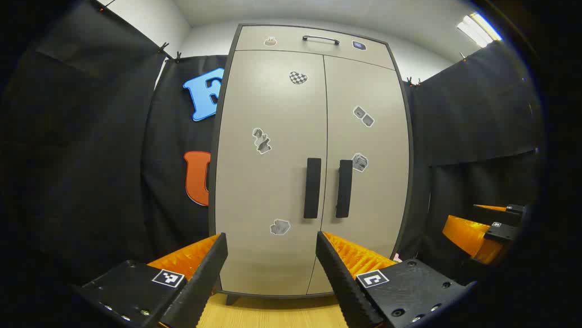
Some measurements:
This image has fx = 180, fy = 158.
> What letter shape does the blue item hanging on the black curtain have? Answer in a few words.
The letter F
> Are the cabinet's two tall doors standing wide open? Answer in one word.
No
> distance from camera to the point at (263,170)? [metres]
0.379 m
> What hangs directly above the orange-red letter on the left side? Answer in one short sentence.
A blue letter hangs above the orange-red one.
